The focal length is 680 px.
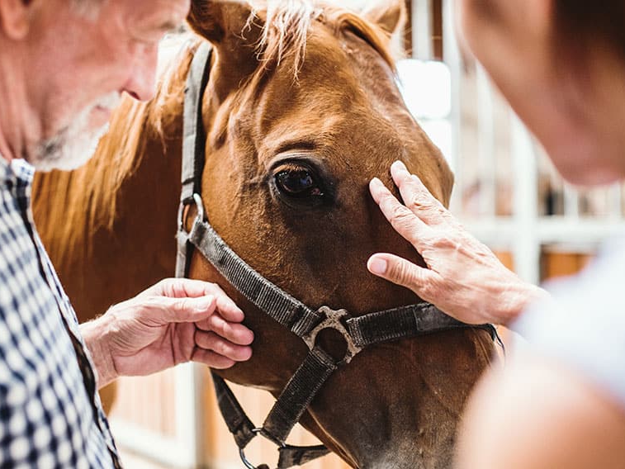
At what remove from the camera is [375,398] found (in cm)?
108

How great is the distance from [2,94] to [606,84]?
0.57 meters

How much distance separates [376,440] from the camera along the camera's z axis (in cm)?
107

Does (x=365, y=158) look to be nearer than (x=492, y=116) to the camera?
Yes

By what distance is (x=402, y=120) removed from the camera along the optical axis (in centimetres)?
117

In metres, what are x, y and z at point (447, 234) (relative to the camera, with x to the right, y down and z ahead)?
(0.20, 0.00, 1.03)

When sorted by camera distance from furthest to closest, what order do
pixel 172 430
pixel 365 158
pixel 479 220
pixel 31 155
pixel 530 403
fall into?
pixel 172 430
pixel 479 220
pixel 365 158
pixel 31 155
pixel 530 403

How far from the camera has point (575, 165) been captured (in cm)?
50

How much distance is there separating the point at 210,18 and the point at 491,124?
2.22 meters

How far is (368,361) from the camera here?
3.60 feet

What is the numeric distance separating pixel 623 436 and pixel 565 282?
0.35 ft

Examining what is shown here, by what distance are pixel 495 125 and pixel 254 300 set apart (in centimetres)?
286

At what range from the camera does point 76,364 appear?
72 cm

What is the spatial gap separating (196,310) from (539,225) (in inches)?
79.3

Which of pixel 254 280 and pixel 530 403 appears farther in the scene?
pixel 254 280

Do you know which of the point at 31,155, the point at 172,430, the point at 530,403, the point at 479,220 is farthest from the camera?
the point at 172,430

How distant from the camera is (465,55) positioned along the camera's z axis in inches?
25.8

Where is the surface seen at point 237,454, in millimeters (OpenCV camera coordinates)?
(-400, 1169, 3596)

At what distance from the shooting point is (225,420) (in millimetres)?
1341

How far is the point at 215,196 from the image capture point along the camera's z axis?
1210 millimetres

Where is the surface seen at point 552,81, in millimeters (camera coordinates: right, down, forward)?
(159, -102, 468)

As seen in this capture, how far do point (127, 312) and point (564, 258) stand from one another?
6.75ft
